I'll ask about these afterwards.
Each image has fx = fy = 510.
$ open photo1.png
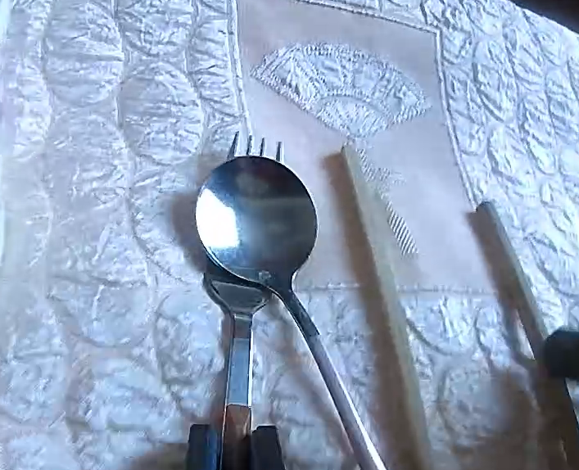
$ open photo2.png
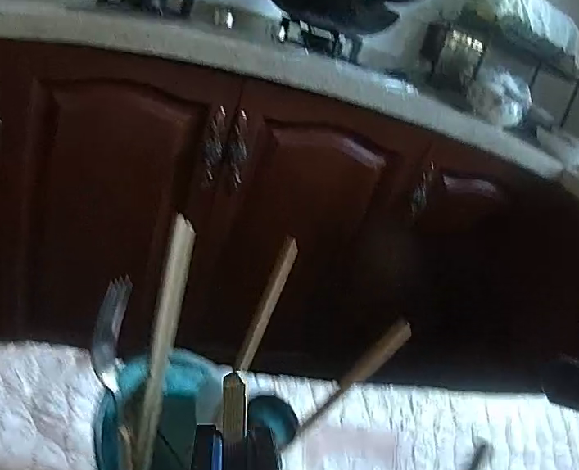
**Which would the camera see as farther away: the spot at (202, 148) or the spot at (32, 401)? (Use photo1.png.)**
the spot at (202, 148)

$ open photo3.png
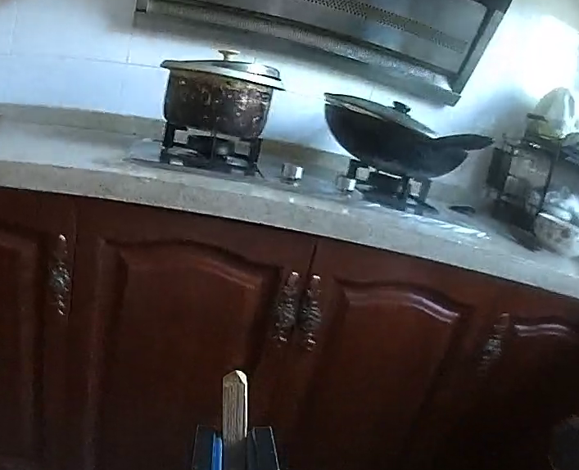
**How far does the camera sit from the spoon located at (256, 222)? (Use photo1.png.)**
15.8 cm

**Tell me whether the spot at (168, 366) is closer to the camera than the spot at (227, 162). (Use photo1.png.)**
yes

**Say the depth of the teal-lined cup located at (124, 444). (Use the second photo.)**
27.9 cm

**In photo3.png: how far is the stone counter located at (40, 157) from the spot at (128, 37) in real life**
59.7 cm

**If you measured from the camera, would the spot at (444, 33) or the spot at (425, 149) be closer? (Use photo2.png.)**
the spot at (425, 149)

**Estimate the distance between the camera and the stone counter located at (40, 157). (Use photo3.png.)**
76.6 cm

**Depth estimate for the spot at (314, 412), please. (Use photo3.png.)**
96.0 cm

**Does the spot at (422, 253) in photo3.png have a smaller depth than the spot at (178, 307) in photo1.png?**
no

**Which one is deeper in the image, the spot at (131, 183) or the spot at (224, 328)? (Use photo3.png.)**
the spot at (224, 328)

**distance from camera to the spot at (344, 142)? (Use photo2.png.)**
96.4 cm

